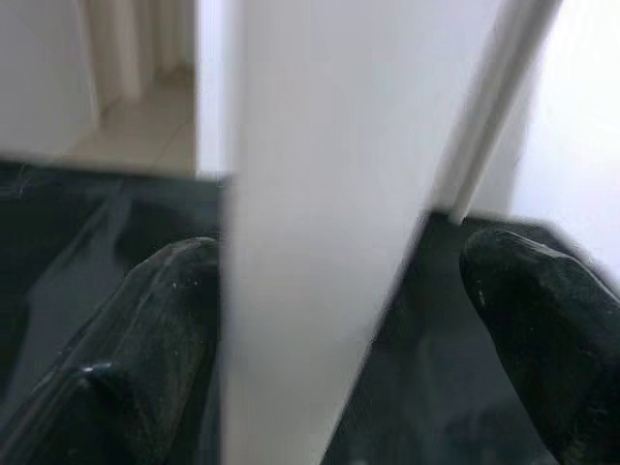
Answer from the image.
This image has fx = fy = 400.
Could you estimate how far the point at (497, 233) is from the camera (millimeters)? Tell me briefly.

From where the picture was taken, the point at (497, 233) is about 87 mm away.

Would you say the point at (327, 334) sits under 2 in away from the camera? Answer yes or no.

No.

